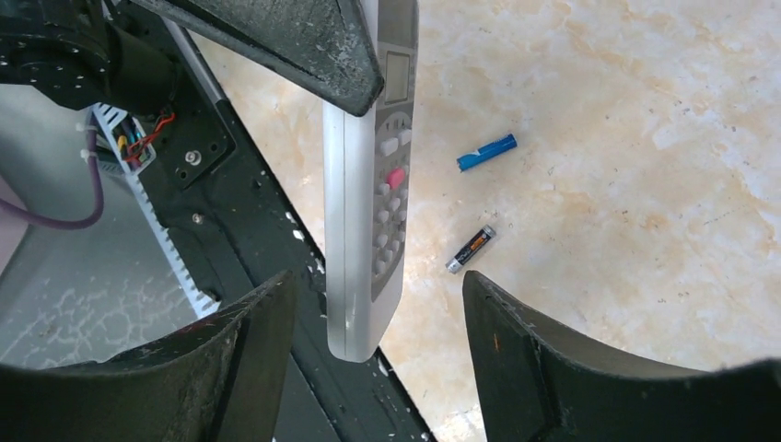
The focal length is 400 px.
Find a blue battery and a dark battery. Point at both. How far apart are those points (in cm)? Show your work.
Blue battery: at (503, 145), depth ~ 27.6 cm
Dark battery: at (486, 234), depth ~ 27.7 cm
Difference across the image ~ 6.3 cm
Depth difference = 27.7 - 27.6 = 0.1 cm
Total distance = sqrt(difference across the image**2 + depth difference**2) = sqrt(6.3**2 + 0.1**2) = 6.3 cm
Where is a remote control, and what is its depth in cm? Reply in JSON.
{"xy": [367, 142], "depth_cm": 11.5}
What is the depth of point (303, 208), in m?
0.33
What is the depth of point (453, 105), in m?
0.29
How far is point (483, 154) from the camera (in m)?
0.28
